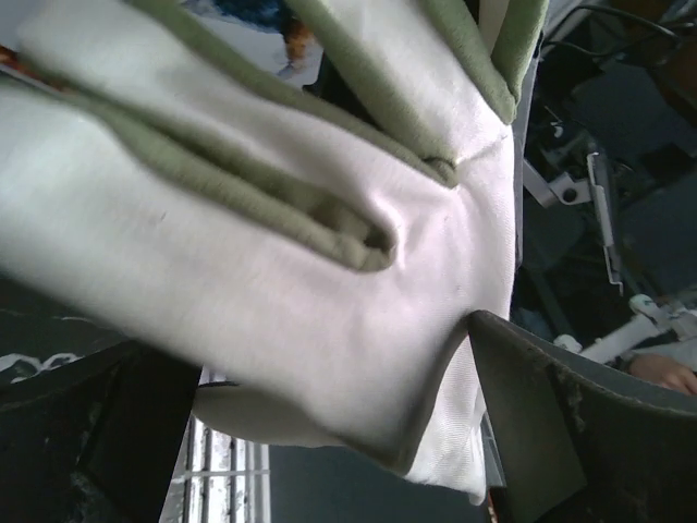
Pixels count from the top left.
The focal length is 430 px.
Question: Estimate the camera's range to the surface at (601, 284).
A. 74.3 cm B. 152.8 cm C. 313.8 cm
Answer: C.

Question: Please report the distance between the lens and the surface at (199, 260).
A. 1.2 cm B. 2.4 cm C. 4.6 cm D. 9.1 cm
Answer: D.

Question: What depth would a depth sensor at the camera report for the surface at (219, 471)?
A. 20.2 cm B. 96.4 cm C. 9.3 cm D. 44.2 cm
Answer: D.

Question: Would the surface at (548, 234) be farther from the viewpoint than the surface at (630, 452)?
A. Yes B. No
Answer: A.

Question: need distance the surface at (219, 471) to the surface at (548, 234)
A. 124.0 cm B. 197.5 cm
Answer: B.

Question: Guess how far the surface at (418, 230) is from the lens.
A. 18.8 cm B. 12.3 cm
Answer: B.

